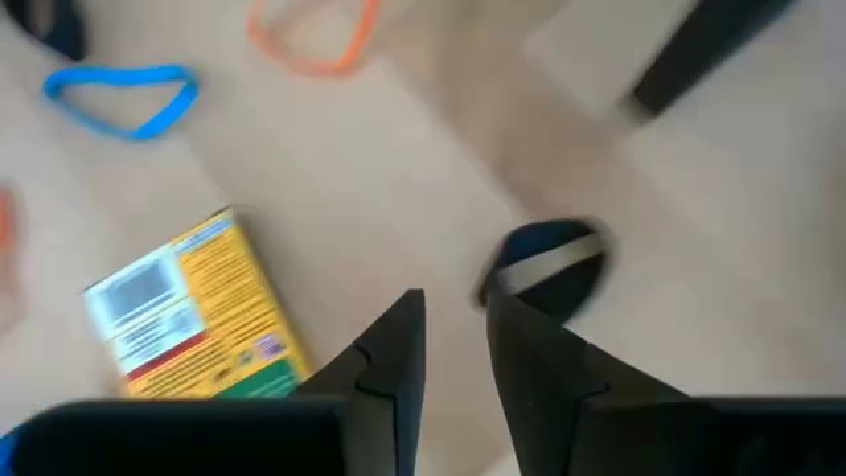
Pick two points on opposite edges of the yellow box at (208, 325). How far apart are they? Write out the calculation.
Real size ≈ 6.9 cm
Edges: (120, 371), (274, 291)
Apparent size = √((274 − 120)² + (371 − 291)²) = 174 px
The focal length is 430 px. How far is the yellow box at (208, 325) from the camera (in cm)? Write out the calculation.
Distance = focal length × real size / apparent size = 430 × 6.9 / 174 = 17.1 cm
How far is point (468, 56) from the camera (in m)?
0.185
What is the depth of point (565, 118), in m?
0.177
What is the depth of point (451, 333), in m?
0.170
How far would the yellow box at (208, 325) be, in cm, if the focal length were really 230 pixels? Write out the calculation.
Distance = focal length × real size / apparent size = 230 × 6.9 / 174 = 9.1 cm
